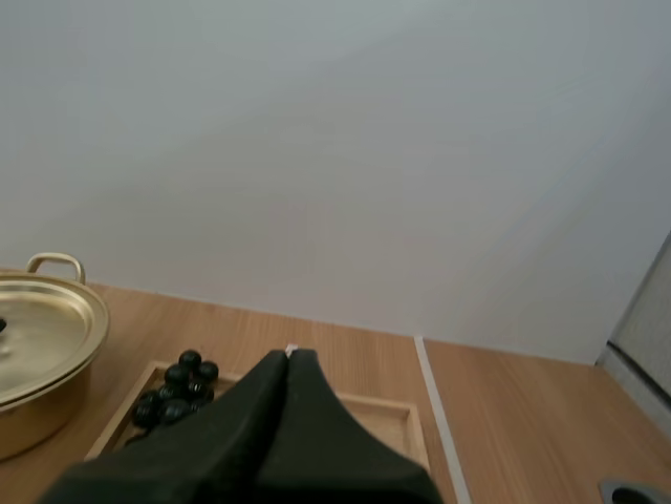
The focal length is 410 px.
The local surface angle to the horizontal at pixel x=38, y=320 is 12°.
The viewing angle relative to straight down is 66°.
